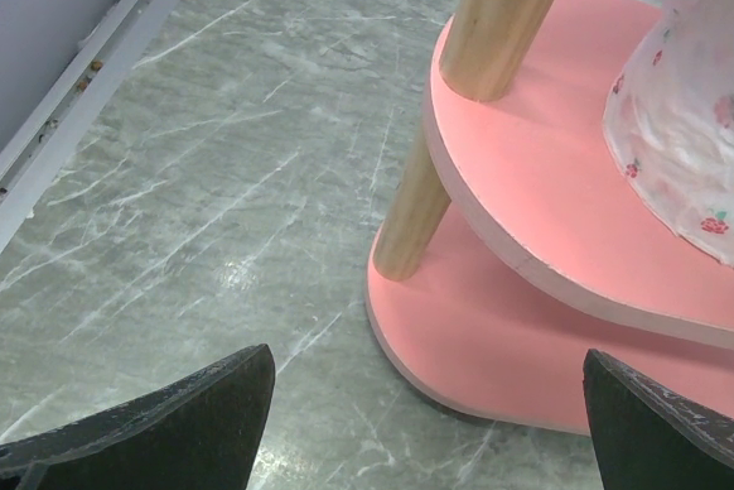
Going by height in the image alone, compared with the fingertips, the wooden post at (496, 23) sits higher.
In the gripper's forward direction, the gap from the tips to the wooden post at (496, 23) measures 4.2 inches.
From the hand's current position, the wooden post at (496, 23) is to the right.
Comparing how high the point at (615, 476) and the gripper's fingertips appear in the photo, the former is lower.
